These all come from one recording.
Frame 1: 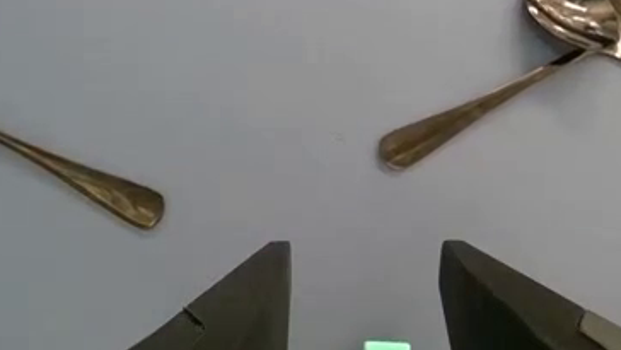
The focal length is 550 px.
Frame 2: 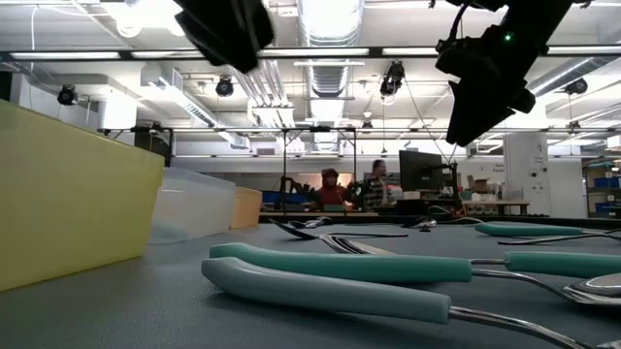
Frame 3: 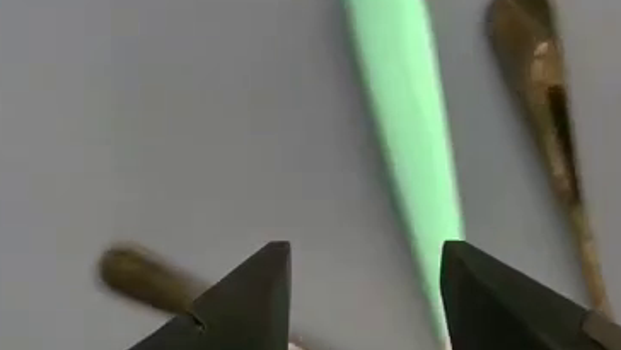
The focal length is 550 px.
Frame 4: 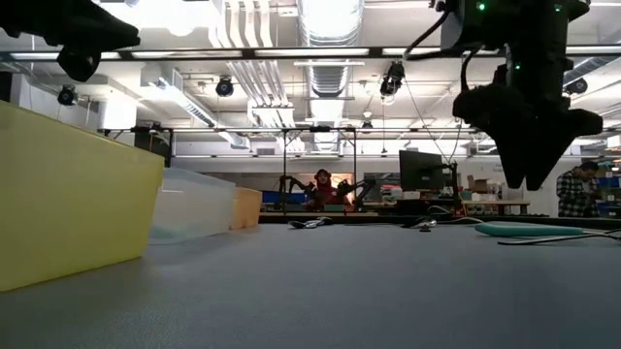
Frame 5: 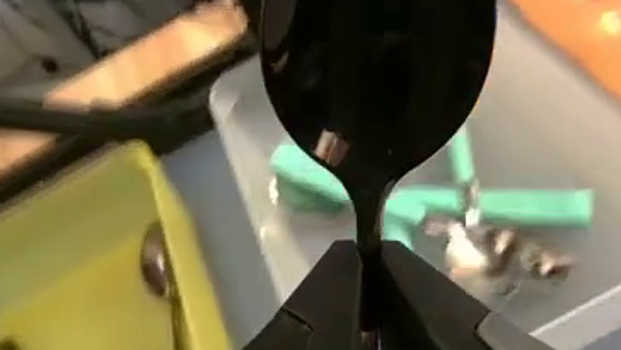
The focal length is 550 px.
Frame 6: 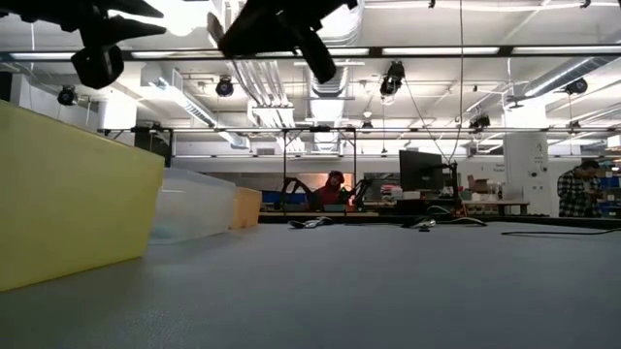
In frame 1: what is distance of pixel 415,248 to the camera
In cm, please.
approx. 23.5 cm

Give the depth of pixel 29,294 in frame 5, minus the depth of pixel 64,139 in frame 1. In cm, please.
16.3 cm

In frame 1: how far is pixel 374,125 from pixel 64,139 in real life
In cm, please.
approx. 13.9 cm

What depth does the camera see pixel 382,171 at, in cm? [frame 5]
approx. 10.3 cm

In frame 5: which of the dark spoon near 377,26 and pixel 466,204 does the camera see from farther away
pixel 466,204

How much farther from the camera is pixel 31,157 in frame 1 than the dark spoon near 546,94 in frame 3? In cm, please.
8.9 cm

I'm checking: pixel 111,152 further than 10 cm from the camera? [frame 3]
yes

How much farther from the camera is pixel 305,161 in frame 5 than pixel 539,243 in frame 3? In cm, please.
19.1 cm

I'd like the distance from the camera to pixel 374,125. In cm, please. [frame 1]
approx. 25.1 cm

